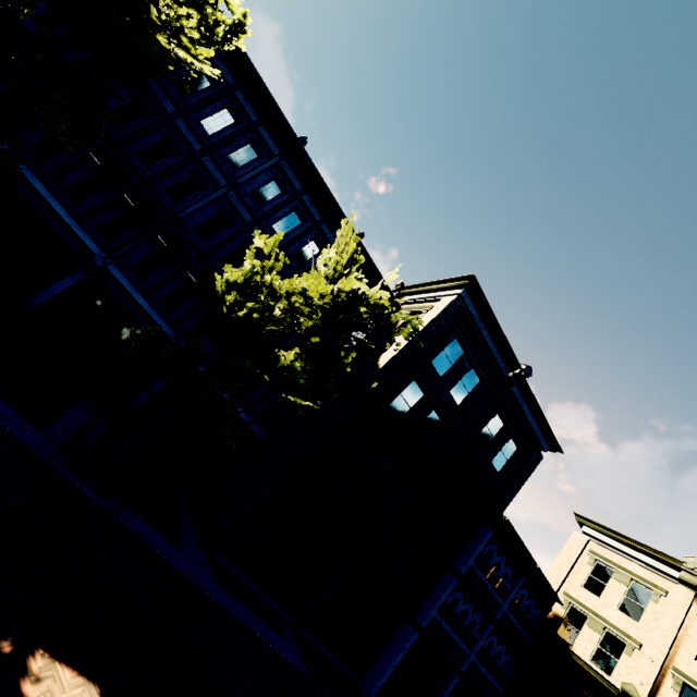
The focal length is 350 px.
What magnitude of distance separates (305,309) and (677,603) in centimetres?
2350

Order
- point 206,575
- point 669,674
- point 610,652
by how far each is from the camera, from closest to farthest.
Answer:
1. point 206,575
2. point 669,674
3. point 610,652

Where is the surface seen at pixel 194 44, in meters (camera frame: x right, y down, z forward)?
(-4.03, -7.97, 9.12)

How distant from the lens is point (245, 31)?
30.7 feet

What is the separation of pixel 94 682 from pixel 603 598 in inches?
957

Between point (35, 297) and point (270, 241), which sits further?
point (35, 297)

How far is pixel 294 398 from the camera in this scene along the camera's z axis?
31.1 ft

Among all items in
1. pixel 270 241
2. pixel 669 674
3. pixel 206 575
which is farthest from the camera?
pixel 669 674

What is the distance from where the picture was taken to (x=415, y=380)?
15.5 m

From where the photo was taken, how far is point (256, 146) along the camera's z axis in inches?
624

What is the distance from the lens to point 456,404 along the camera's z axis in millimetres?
16594

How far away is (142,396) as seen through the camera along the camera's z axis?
47.0ft

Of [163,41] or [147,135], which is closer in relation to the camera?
[163,41]

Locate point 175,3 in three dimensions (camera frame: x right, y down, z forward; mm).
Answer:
(-4380, -8747, 8844)

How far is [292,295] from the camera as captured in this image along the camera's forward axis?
8.66m

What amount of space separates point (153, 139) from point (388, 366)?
13.3m

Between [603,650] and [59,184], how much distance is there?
106 feet

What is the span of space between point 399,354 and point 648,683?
18.9m

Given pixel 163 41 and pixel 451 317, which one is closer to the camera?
pixel 163 41

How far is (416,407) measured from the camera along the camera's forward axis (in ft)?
51.0

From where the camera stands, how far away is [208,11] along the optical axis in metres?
9.46

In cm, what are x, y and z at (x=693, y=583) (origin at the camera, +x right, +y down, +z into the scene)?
(1717, 1169, 1736)

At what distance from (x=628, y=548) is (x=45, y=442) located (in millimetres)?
27770
